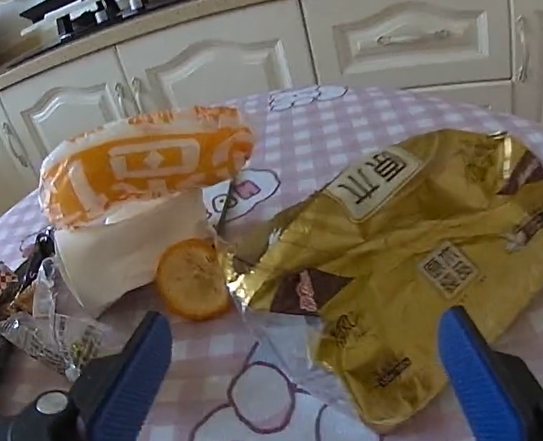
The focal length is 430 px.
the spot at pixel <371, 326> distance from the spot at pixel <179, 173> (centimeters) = 12.0
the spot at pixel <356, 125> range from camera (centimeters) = 33.0
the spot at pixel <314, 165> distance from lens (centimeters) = 30.1
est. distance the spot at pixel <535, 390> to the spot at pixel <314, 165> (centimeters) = 24.2
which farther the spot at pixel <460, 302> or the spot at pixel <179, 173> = spot at pixel <179, 173>
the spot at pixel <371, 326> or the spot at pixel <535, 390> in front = spot at pixel <535, 390>
